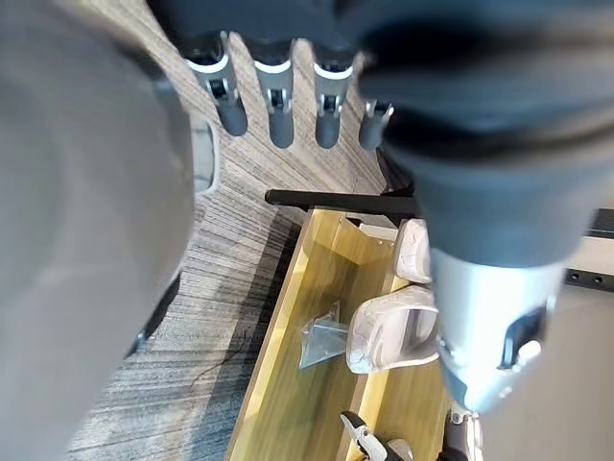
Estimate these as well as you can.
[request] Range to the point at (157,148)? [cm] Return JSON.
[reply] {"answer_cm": 8}
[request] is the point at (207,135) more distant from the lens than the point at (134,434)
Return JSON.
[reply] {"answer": false}
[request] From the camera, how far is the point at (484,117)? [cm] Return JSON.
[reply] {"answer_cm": 6}
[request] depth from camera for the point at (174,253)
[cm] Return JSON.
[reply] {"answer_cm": 10}
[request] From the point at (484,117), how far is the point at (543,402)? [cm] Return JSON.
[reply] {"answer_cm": 67}
